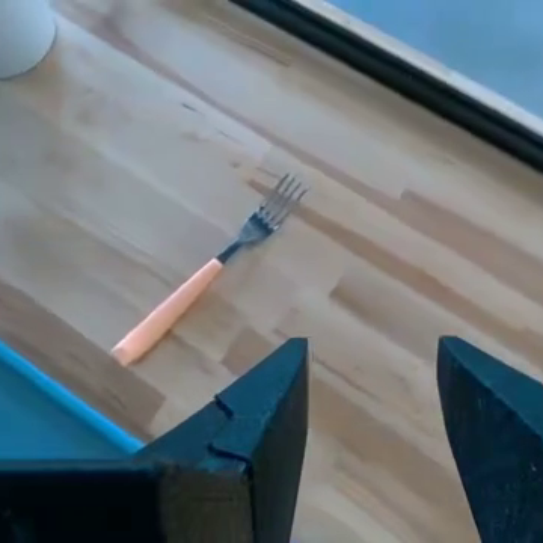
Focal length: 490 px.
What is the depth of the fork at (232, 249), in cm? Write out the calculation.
Real span ≈ 20.6 cm
Edges: (122, 362), (299, 183)
Apparent span = sqrt((299 - 122)^2 + (362 - 183)^2) = 252 px
Distance from the camera = focal length * real span / apparent span = 490 * 20.6 / 252 = 40.1 cm
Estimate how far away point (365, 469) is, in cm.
37.3
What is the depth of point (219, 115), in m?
0.434
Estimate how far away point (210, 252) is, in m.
0.411
